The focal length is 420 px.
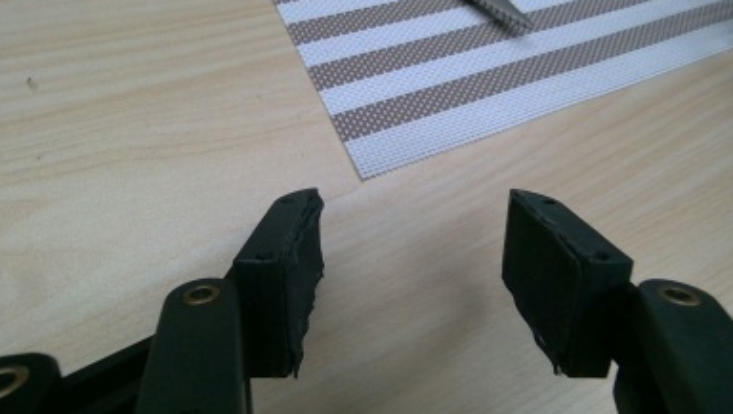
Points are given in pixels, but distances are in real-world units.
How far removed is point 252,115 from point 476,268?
8.6cm

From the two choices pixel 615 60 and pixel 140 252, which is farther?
pixel 615 60

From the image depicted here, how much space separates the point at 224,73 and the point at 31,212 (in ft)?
0.23

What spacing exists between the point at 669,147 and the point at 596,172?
0.113ft

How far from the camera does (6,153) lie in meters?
0.12

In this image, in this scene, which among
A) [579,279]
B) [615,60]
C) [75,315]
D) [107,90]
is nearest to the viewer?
[579,279]

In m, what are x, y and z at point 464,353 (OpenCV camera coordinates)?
(0.026, 0.039, 0.110)

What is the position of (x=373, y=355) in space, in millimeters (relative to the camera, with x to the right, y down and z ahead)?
(2, 39, 108)

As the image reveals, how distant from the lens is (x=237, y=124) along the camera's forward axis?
0.14 meters

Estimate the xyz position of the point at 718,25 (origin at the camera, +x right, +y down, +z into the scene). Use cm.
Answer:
(16.2, -8.4, 18.3)

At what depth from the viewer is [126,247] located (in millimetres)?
114

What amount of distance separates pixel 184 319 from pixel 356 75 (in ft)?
0.36

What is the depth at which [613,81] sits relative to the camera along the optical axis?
160 mm

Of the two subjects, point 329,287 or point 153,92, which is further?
point 153,92

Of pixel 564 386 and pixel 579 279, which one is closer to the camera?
pixel 579 279

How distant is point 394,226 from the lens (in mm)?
124

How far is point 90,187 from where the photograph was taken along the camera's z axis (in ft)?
0.40

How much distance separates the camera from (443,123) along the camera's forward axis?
14.2cm

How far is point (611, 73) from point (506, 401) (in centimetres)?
13.4

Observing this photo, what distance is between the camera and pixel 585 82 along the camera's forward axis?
158mm

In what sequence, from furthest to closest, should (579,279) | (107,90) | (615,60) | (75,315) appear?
(615,60) > (107,90) > (75,315) > (579,279)

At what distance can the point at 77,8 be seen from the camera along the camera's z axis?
15.1cm
